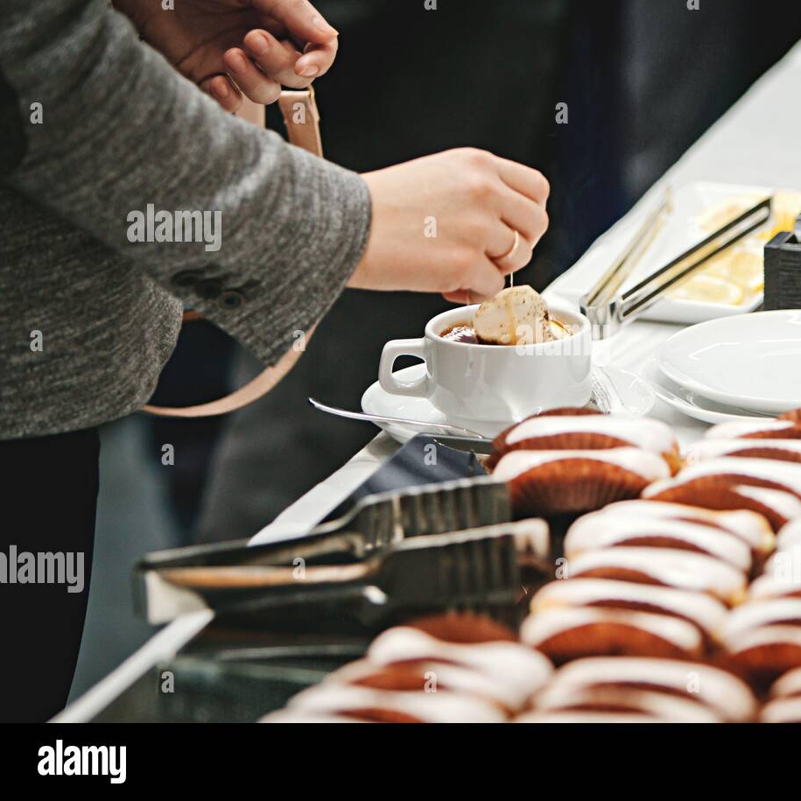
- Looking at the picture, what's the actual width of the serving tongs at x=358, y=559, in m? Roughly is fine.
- 0.05m
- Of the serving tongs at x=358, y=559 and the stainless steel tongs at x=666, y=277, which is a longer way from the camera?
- The stainless steel tongs
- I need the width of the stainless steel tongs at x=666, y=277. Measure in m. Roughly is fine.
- 0.04m
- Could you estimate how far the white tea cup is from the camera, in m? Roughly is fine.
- 1.03m
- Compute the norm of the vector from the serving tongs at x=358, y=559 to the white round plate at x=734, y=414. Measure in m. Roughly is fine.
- 0.29m
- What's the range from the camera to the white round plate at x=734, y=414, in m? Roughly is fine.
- 1.07m
